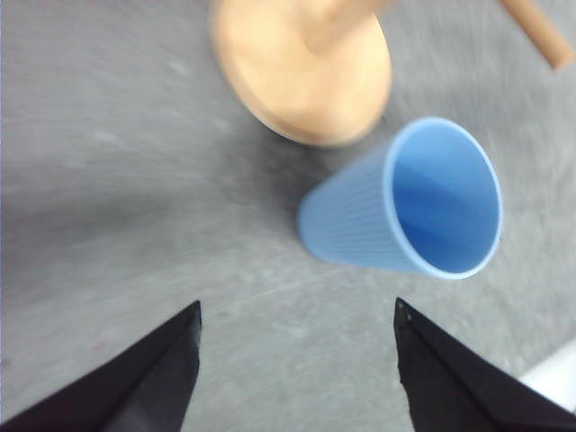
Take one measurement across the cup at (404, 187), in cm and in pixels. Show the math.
Real span ≈ 7.7 cm
Endpoints: (392, 269), (414, 122)
Apparent span = √((414 - 392)² + (269 - 122)²) = 149 px
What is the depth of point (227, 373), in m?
0.249
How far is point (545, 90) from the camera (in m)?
0.481
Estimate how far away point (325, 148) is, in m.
0.313
